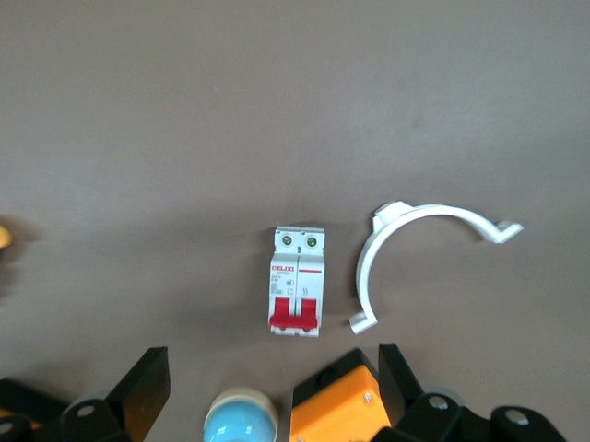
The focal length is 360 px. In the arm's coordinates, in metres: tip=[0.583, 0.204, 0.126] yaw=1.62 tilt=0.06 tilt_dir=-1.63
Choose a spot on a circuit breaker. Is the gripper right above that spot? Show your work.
Circuit breaker: pixel (298, 267)
Going straight down, the gripper lands at: (286, 302)
Gap right in the picture ≈ 0.008 m
Gap up in the picture ≈ 0.023 m
Picture right, in the arm's axes = (cos(yaw), sin(yaw)) = (cos(1.62), sin(1.62)) = (-0.049, 0.999)
Picture up, in the arm's axes = (-sin(yaw), cos(yaw)) = (-0.999, -0.049)
Move = gap right × picture right + gap up × picture up = 0.008 × (-0.049, 0.999) + 0.023 × (-0.999, -0.049) = (-0.023, 0.007) m
New position = tip + move = (0.583, 0.204) + (-0.023, 0.007) = (0.560, 0.211) m
Length of the move = √((-0.023)² + 0.007²) = 0.024 m
Lined up (within 0.02 m)? 0.024 ≥ 0.02, so no
